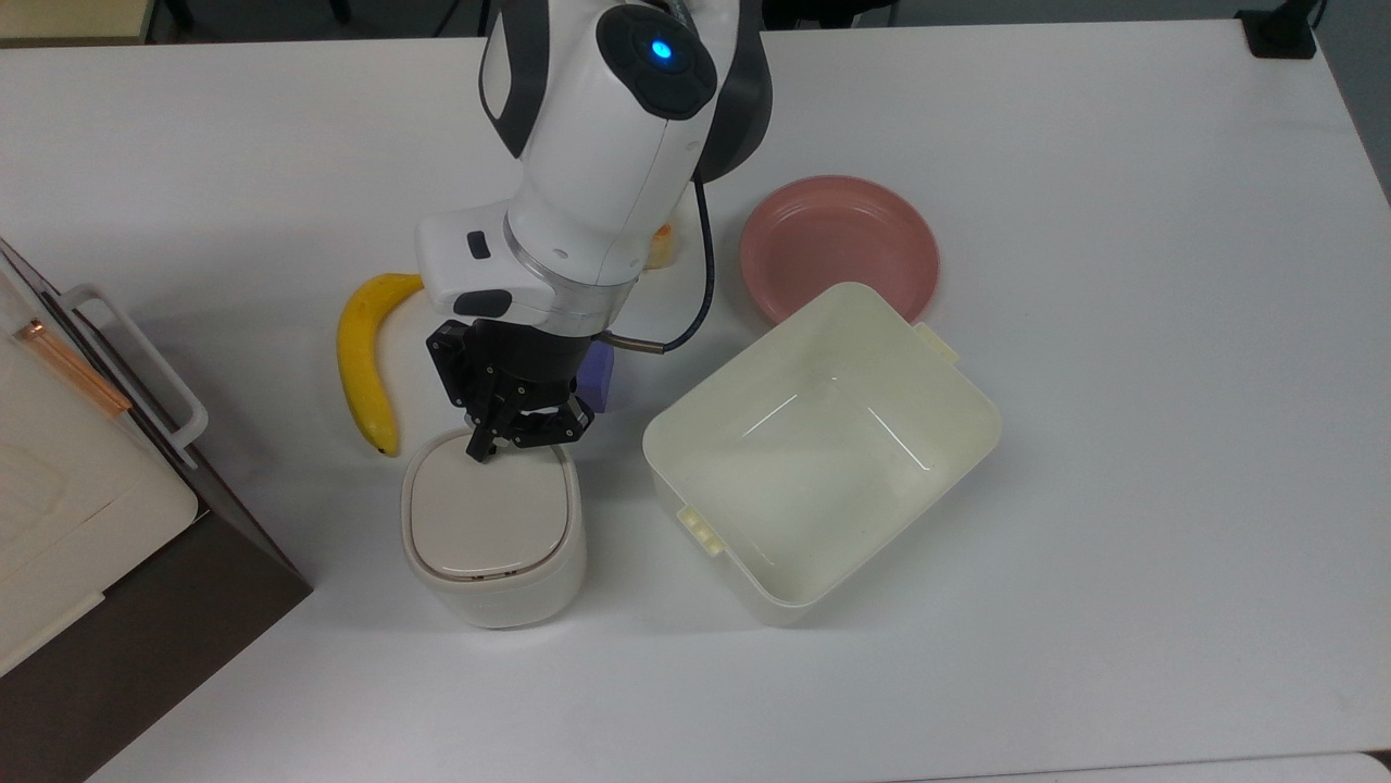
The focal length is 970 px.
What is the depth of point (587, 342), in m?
0.615
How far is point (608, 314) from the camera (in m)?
0.589
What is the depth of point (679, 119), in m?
0.486
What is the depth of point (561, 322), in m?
0.575
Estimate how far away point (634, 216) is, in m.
0.520
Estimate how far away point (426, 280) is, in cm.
54.9
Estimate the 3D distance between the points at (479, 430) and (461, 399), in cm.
2.8
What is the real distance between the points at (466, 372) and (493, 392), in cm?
3.9
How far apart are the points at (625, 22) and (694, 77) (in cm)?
4.4
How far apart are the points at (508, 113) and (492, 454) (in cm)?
27.5
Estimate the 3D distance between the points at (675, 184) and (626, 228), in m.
0.036
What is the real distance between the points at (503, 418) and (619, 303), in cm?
14.5
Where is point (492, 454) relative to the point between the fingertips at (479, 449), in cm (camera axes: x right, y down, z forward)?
1.3, 0.2, -1.4
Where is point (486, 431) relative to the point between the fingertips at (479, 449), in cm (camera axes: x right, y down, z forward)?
0.9, -1.5, -1.8
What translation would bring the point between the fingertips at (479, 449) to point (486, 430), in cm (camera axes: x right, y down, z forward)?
1.0, -1.6, -2.3
